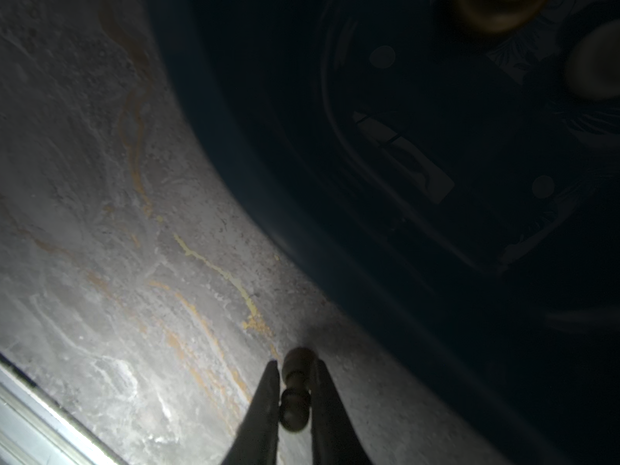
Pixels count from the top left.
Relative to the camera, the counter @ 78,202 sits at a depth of 10.4 cm.
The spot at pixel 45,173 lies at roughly 10.3 cm from the camera.
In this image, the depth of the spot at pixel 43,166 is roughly 10.2 cm.
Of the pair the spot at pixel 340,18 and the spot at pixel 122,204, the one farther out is the spot at pixel 122,204.
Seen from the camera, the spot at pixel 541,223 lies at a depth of 9.1 cm.
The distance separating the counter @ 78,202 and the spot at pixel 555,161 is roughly 17.7 cm.
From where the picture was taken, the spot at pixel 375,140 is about 8.9 cm away.
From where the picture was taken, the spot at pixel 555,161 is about 8.7 cm away.
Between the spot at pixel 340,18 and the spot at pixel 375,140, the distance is 3.7 cm.
